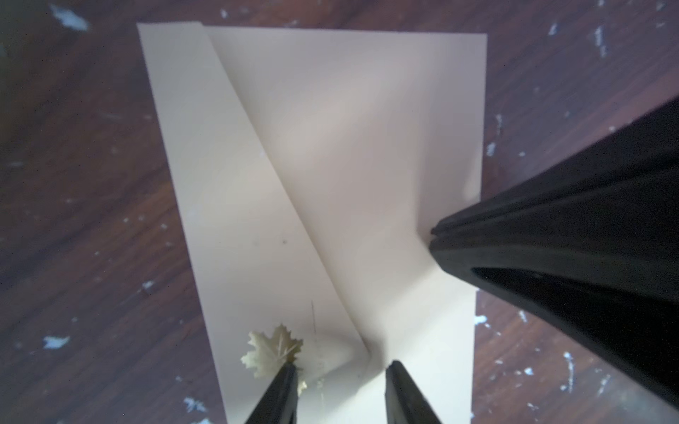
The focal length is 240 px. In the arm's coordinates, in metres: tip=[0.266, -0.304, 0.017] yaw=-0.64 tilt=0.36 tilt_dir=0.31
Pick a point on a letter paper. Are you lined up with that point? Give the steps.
Letter paper: at (341, 404)
Spot straight below the gripper: (339, 352)
Error right in the image ≈ 0.000 m
Error up in the image ≈ -0.024 m
Image right, in the arm's axes = (cos(yaw), sin(yaw)) = (cos(-0.64), sin(-0.64)) = (0.802, -0.597)
Image up, in the arm's axes = (-sin(yaw), cos(yaw)) = (0.597, 0.802)
Move = error right × image right + error up × image up = 0.000 × (0.802, -0.597) + (-0.024) × (0.597, 0.802) = (-0.014, -0.019) m
Goal = tip + move = (0.266, -0.304) + (-0.014, -0.019) = (0.252, -0.323) m
Distance to move = √((-0.014)² + (-0.019)²) = 0.024 m
Lined up (within 0.02 m)? 0.024 ≥ 0.02, so no
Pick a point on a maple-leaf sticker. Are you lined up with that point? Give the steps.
Maple-leaf sticker: at (274, 351)
Spot straight below the gripper: (339, 352)
Error right in the image ≈ -0.025 m
Error up in the image ≈ 0.004 m
Image right, in the arm's axes = (cos(yaw), sin(yaw)) = (cos(-0.64), sin(-0.64)) = (0.802, -0.597)
Image up, in the arm's axes = (-sin(yaw), cos(yaw)) = (0.597, 0.802)
Move = error right × image right + error up × image up = -0.025 × (0.802, -0.597) + 0.004 × (0.597, 0.802) = (-0.018, 0.018) m
Goal = tip + move = (0.266, -0.304) + (-0.018, 0.018) = (0.248, -0.286) m
Distance to move = √((-0.018)² + 0.018²) = 0.025 m
Lined up (within 0.02 m)? 0.025 ≥ 0.02, so no
